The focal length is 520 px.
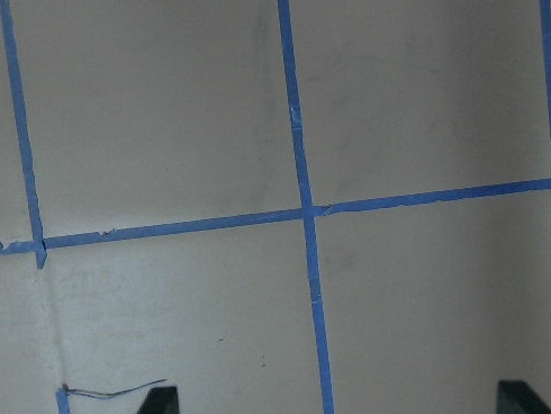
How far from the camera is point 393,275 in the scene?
489 millimetres

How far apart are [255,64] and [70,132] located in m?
0.18

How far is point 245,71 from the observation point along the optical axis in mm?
472

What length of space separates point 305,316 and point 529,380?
228 mm

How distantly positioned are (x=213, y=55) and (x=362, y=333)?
29.1 centimetres

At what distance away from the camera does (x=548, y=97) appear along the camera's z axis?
1.557 feet

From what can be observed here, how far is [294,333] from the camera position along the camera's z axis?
1.618 feet

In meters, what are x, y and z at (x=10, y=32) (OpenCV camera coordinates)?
(-0.233, -0.154, 0.468)

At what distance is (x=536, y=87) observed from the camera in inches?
18.66

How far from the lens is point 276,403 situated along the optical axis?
499mm

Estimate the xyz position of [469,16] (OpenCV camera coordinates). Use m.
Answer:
(0.176, -0.173, 0.468)

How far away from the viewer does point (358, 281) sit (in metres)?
0.49

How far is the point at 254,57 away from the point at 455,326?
0.31 meters

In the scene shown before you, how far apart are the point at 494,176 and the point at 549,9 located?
0.16 metres

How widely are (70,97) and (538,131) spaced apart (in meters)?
0.43

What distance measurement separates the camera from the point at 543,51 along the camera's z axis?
0.47 metres

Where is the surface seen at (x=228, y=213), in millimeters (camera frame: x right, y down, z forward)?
(-43, 6, 483)

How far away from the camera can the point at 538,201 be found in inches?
19.03
